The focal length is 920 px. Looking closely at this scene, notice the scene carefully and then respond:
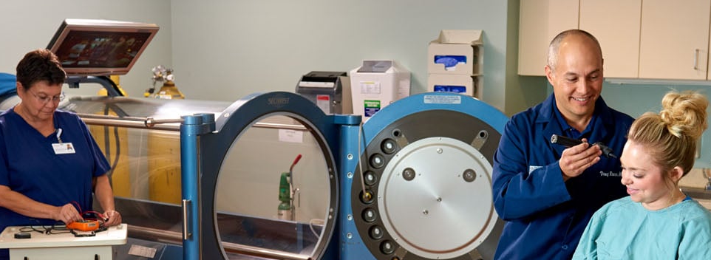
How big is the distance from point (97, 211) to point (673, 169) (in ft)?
8.34

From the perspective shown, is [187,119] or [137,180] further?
[137,180]

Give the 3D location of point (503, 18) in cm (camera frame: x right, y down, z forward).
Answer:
(76, -57, 469)

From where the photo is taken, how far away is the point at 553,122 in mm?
2404

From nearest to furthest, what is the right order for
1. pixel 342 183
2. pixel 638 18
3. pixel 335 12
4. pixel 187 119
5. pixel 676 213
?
1. pixel 676 213
2. pixel 187 119
3. pixel 342 183
4. pixel 638 18
5. pixel 335 12

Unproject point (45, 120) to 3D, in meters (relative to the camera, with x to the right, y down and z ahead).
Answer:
(-1.14, -0.03, 3.46)

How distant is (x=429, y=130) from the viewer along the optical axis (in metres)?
3.41

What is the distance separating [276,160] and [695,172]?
224 cm

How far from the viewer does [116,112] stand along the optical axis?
13.4 feet

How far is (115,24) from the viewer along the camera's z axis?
426cm

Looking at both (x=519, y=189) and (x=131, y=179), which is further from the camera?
(x=131, y=179)

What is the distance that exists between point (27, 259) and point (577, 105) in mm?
1902

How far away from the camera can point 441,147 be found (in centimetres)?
340

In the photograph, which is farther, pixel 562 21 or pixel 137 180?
pixel 562 21

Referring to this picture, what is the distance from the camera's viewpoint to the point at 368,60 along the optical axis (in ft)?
17.1

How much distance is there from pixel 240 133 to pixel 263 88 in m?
2.41

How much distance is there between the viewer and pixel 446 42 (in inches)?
191

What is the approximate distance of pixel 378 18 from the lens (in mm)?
5166

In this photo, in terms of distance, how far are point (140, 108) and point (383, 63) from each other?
154 cm

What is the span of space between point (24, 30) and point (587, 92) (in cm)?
381

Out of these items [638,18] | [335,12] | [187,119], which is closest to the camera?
[187,119]

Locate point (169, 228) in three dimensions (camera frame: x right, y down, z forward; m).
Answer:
(-0.72, 0.38, 3.58)

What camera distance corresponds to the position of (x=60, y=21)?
17.7ft
